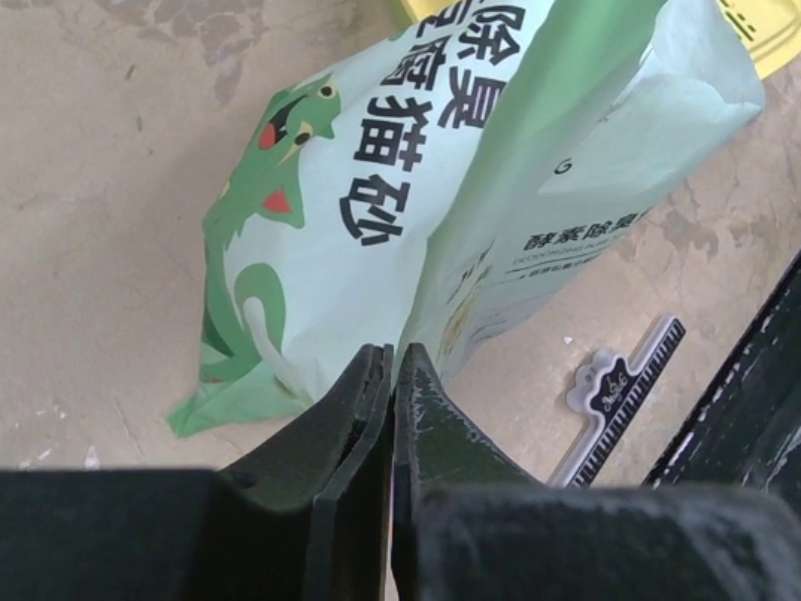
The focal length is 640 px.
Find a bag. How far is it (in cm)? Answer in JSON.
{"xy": [580, 109], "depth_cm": 14.0}
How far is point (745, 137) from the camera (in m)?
0.501
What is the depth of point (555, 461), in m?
0.403
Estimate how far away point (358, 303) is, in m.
0.232
